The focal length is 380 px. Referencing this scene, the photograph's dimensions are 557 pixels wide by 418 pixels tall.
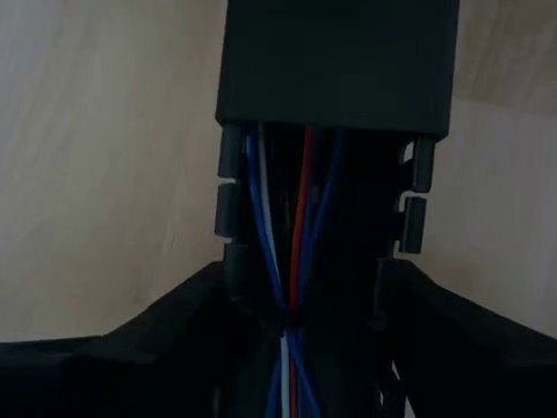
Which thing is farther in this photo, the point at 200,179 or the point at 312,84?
the point at 200,179

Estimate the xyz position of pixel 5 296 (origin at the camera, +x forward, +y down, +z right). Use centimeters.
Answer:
(13.6, 3.3, -10.2)

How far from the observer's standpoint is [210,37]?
134mm

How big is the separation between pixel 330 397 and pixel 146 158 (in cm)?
9.8

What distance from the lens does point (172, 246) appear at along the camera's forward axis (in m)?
0.131

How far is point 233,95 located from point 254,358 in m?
0.067

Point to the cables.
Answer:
[297,232]

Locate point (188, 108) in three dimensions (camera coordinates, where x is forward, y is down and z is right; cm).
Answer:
(13.4, -3.6, -3.2)

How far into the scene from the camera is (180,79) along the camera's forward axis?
5.30 inches

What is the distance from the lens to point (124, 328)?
6.6 centimetres

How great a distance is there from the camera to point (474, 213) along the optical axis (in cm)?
12.2

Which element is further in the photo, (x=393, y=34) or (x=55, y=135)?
(x=55, y=135)

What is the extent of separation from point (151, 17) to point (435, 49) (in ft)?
0.340

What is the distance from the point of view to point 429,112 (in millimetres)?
81

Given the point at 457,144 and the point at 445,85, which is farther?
the point at 457,144

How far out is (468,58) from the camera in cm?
12.6

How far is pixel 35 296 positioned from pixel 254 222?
9.8 centimetres

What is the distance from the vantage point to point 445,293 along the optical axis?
0.083m
